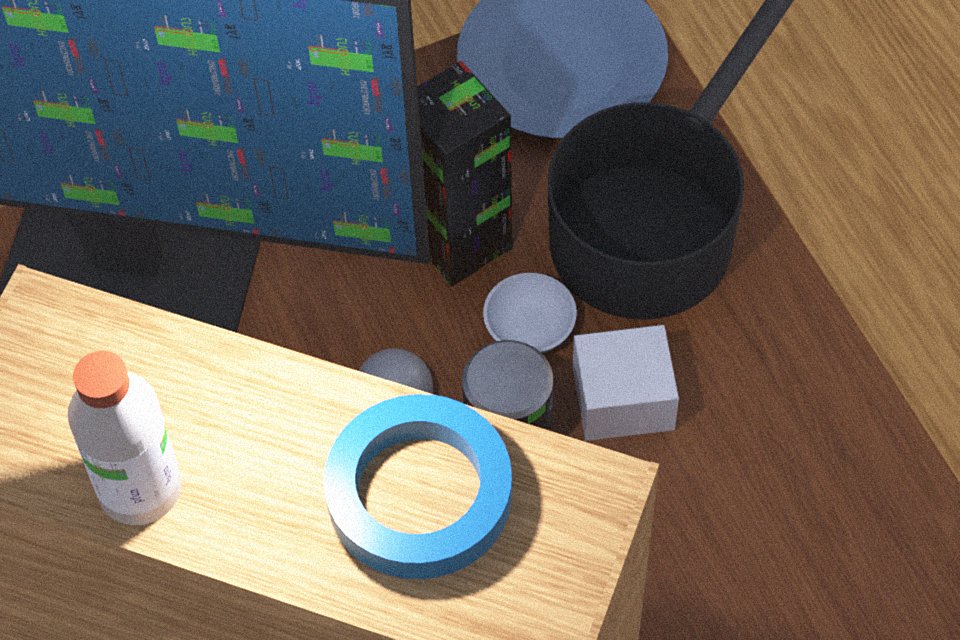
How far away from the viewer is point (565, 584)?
128.1 centimetres

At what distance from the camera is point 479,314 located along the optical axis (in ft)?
6.22

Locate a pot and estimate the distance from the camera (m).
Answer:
(652, 196), 1.953 m

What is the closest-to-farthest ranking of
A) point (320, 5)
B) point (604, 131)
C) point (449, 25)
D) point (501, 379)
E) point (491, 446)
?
point (491, 446), point (320, 5), point (501, 379), point (604, 131), point (449, 25)

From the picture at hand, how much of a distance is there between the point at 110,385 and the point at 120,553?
0.520ft

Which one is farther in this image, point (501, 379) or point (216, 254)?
point (216, 254)

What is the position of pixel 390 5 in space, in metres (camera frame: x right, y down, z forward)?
(-0.063, -0.220, 1.502)

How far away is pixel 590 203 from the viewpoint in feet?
6.40

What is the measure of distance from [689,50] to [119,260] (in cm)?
124.5

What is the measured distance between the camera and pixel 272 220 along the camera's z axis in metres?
1.77

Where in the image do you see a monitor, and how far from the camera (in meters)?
(206, 141), 1.690 meters

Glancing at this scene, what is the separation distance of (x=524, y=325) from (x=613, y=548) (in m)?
0.61

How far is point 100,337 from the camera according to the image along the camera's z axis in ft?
4.51

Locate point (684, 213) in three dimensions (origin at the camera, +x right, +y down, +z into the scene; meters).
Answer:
(0.185, -0.097, 1.943)

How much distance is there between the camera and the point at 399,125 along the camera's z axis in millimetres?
1625

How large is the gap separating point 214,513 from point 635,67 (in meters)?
0.85

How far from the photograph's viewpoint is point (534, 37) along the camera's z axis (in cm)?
204.8

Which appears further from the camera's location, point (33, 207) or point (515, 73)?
point (515, 73)

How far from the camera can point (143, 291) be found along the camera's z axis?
1904mm
